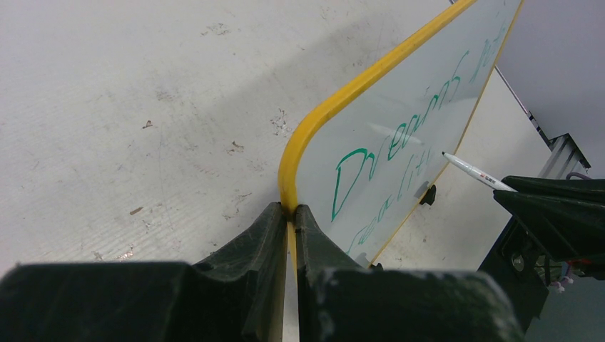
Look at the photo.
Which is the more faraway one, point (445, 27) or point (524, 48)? point (524, 48)
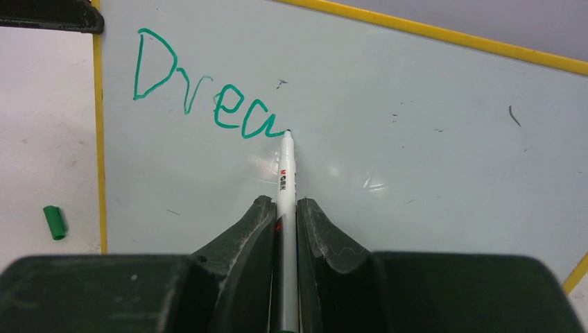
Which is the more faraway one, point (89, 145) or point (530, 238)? point (89, 145)
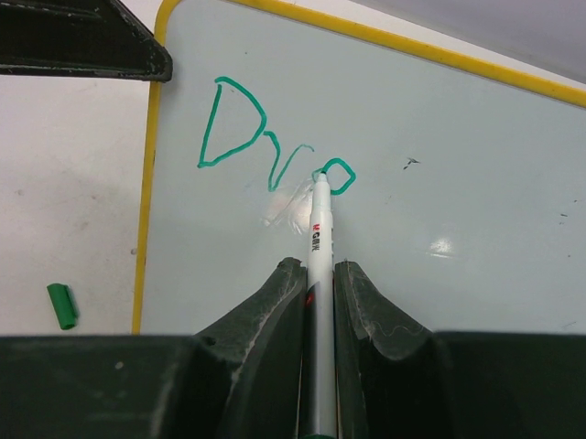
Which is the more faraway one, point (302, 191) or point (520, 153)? point (302, 191)
